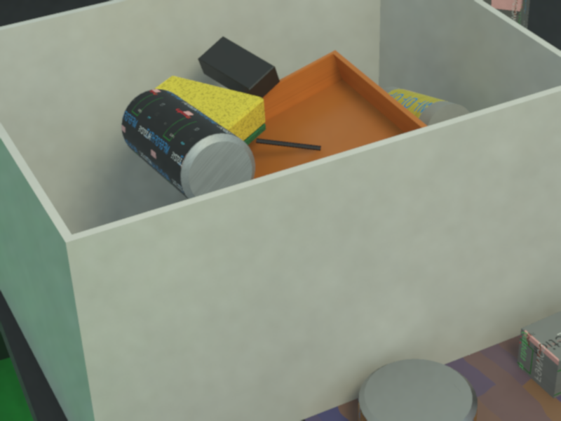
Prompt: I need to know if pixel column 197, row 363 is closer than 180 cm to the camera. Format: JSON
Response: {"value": true}

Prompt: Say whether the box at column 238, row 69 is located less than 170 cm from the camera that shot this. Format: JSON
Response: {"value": true}

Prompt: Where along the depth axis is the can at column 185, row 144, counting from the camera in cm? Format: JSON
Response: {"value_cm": 79.5}

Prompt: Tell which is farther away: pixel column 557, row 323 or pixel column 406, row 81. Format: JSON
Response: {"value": "pixel column 406, row 81"}

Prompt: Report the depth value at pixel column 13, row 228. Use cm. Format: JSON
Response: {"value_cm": 87.6}

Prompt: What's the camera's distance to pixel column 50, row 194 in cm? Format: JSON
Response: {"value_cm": 104.8}

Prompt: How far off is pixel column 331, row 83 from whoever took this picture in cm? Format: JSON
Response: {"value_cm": 100.9}

